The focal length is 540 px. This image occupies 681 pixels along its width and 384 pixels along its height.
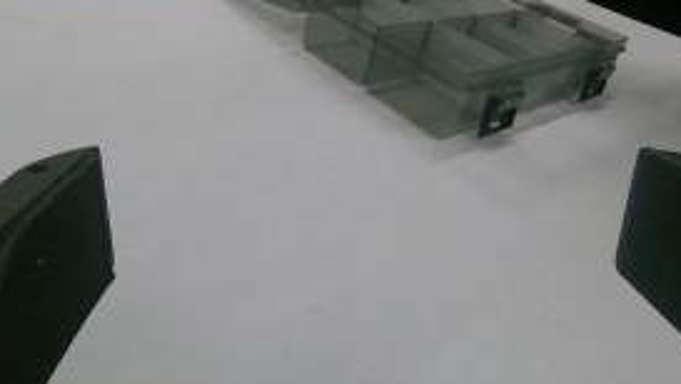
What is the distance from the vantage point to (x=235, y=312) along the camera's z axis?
179 mm

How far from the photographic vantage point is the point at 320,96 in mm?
313

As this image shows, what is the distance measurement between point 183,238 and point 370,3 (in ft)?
0.76

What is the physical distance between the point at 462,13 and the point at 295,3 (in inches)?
4.54

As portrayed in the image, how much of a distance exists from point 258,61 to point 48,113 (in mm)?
131

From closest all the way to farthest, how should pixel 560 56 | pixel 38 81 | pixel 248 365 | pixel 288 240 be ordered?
1. pixel 248 365
2. pixel 288 240
3. pixel 38 81
4. pixel 560 56

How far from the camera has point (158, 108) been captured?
0.877 ft

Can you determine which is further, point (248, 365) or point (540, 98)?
point (540, 98)

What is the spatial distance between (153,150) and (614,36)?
332 mm

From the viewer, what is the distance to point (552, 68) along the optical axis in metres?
0.33

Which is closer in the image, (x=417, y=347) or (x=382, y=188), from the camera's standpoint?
(x=417, y=347)

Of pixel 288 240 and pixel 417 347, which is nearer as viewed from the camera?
pixel 417 347

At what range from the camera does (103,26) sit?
32.7 centimetres

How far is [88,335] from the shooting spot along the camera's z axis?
160mm

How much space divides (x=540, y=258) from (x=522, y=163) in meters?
0.08

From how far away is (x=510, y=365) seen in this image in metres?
0.19

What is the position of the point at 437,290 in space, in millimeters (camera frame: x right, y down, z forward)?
(36, 37, 209)

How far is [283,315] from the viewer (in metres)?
0.18

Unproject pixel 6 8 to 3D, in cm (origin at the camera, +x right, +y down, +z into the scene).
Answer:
(-20.9, -11.4, 31.8)

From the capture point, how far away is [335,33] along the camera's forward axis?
12.97 inches

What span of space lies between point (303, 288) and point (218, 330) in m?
0.04

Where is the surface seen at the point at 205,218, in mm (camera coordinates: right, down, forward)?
(-53, 10, 212)

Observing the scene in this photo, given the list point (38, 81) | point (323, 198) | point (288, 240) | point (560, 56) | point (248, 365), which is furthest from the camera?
point (560, 56)
